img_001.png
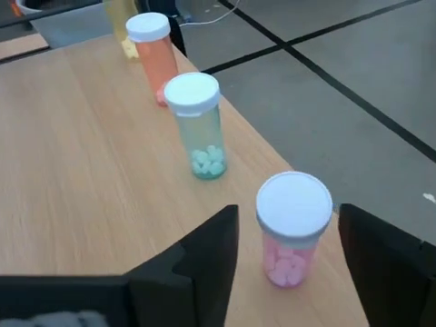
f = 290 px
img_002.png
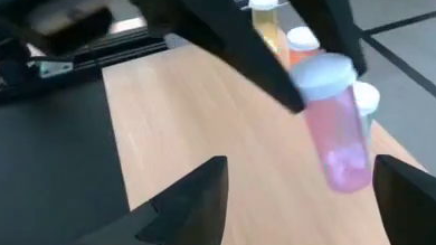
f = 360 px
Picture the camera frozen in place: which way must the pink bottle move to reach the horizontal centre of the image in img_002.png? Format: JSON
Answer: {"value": "left"}
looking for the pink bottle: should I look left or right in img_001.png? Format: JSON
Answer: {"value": "right"}
